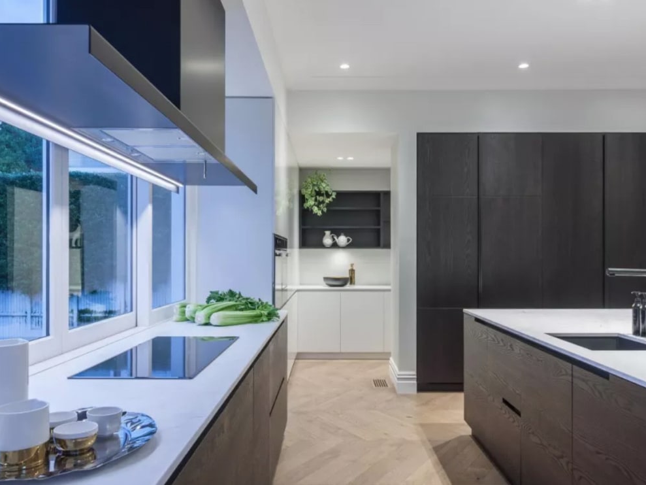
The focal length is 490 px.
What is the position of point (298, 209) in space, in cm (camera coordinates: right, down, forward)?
(-30, -40, 598)

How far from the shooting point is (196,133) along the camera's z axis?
4.62 ft

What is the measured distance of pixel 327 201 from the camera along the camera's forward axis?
6.02m

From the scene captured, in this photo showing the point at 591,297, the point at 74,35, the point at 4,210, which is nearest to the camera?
the point at 74,35

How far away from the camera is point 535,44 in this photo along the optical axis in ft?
11.5

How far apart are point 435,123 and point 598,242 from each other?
5.88ft

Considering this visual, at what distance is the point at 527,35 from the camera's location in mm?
3362

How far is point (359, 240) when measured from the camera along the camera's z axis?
6.44 metres

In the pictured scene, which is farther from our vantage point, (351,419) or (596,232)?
(596,232)

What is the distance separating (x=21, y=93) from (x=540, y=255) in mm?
4146

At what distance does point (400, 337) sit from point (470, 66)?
7.82 ft

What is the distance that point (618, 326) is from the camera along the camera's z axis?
7.78 feet

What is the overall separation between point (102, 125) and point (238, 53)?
4.78ft

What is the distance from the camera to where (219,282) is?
11.1ft

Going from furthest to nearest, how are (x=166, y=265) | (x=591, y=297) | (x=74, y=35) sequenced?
(x=591, y=297), (x=166, y=265), (x=74, y=35)

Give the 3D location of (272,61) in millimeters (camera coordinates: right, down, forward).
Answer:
(-340, -1209, 3287)

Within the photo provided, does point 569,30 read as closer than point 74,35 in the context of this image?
No

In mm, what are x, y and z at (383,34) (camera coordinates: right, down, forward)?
(418, -1428, 3355)

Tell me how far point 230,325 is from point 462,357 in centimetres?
258

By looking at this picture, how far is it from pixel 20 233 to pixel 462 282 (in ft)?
11.6

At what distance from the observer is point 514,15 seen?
306 cm

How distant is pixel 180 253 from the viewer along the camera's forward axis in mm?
3361
